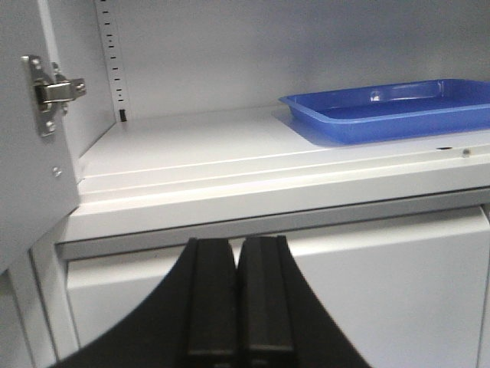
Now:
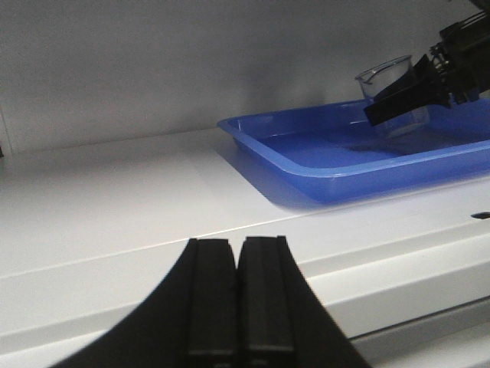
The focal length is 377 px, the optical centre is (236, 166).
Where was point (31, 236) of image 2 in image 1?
[167, 156]
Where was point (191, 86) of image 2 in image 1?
[261, 72]
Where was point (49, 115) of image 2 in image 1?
[159, 93]
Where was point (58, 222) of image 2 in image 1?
[180, 151]
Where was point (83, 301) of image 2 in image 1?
[205, 177]
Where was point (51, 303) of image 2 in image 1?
[189, 177]
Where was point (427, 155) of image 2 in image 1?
[418, 112]
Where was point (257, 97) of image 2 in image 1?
[313, 81]
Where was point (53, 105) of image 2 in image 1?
[162, 86]
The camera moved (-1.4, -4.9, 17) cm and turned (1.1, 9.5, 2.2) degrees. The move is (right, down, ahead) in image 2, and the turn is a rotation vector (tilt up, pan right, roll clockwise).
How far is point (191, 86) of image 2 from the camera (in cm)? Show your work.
Same point in image 1: (261, 72)
Lens distortion: small
Without the rotation = (261, 72) rotated by (-1.1, -9.5, -2.2) degrees = (195, 80)
Parallax in y = 80 - 86 = -6 px, too small to triangulate
Estimated depth ≈ 57.9 cm
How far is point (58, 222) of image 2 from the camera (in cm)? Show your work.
Same point in image 1: (180, 151)
Lens distortion: small
Without the rotation = (180, 151) rotated by (-1.1, -9.5, -2.2) degrees = (114, 161)
Parallax in y = 161 - 222 = -61 px
Pixels from centre = 161 - 166 = -5 px
Depth = (focal length * move down - pixels from centre * move ahead) / parallax = (377 * (-4.9) - (-5) * 17) / (-61) = (-1847.3 - (-85)) / (-61) = -1762.3 / (-61) = 28.9 cm
